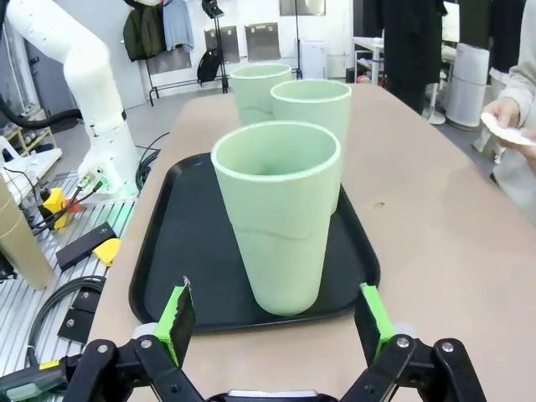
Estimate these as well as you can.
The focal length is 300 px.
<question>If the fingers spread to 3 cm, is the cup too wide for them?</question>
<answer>yes</answer>
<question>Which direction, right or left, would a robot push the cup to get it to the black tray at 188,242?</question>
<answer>left</answer>
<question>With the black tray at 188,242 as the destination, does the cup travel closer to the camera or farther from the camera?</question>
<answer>farther</answer>
